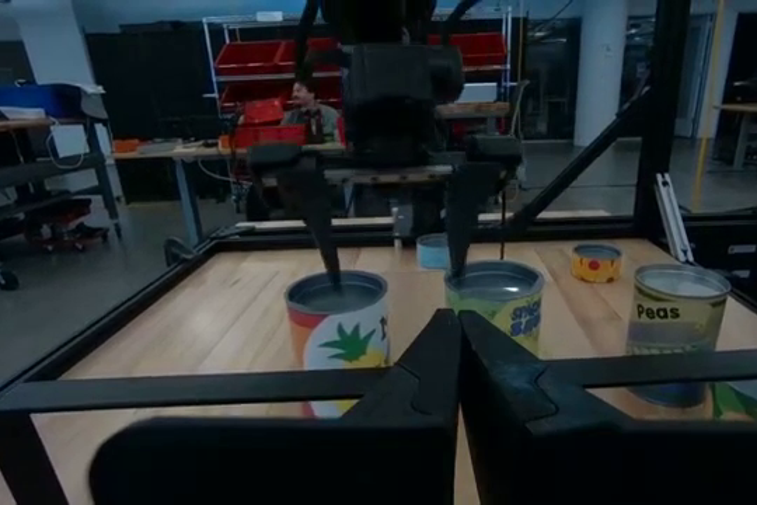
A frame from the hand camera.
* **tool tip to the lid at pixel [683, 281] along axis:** 23.7 centimetres
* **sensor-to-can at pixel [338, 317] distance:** 27.5 centimetres
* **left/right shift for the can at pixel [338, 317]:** 6.2 centimetres left
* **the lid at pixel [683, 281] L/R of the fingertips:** Right
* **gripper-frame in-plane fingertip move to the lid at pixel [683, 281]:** 19.7 centimetres right, 8.7 centimetres down
